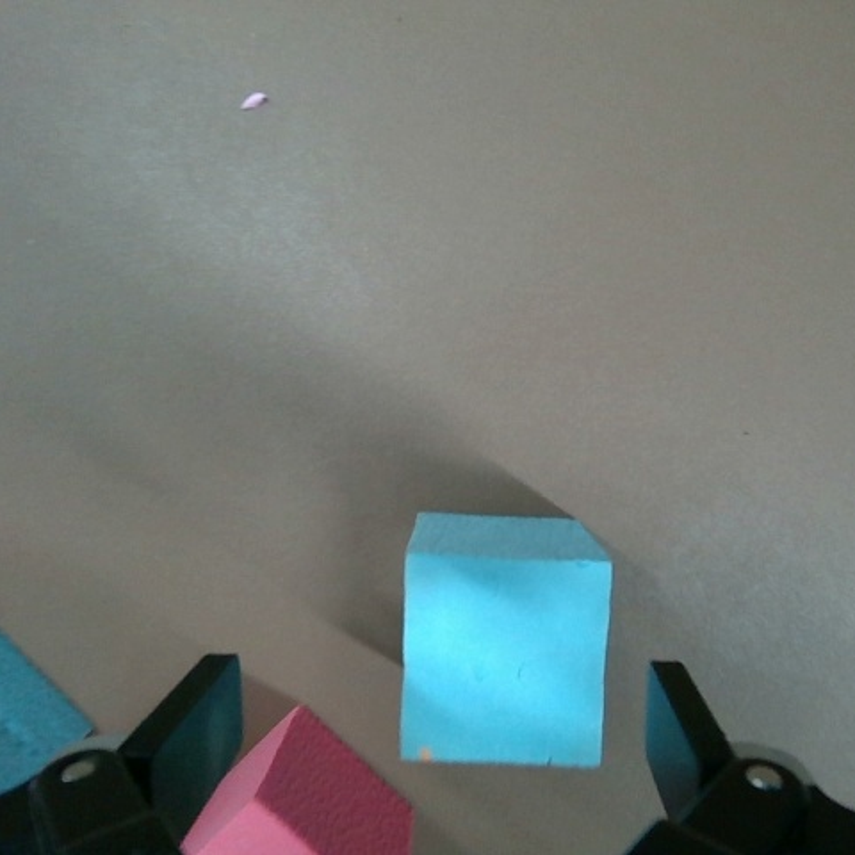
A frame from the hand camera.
Operator: Which side of the pink block seen at 301,793 is the inner side, facing the light blue block seen at 504,592, in the image, right or left?
A: left B: right
Robot: B
Operator: An arm moving in from the image's left side grabs the first object it reaches horizontally. Which is it, the light blue block seen at 504,592 or the pink block seen at 301,793?
A: the pink block B: the light blue block
Robot: A
